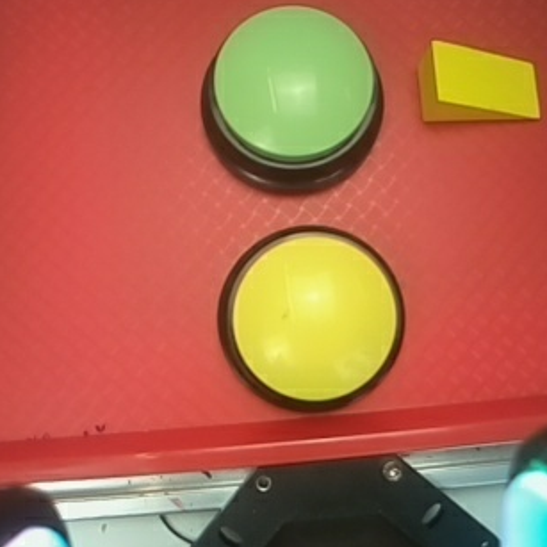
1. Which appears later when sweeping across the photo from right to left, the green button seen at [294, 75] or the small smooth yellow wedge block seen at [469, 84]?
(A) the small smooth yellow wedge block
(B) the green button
B
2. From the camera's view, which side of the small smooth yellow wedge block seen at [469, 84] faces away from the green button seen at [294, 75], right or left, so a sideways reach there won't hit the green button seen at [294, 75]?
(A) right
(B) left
A
